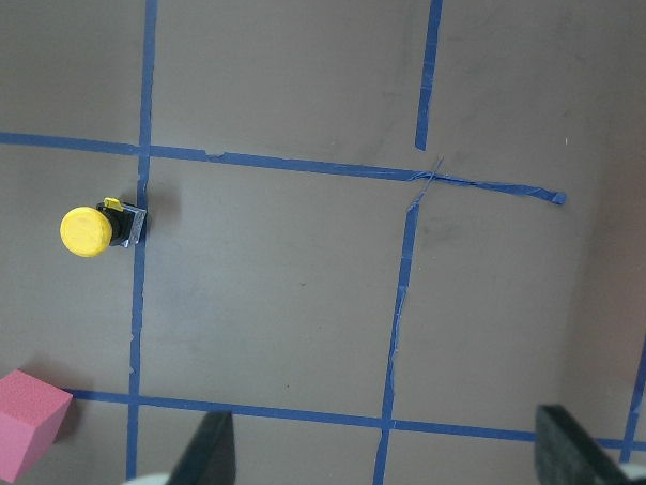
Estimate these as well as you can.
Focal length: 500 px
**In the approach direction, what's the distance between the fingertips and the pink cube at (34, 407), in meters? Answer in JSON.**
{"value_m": 0.261}

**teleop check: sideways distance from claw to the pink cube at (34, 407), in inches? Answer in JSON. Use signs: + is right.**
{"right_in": -11.3}

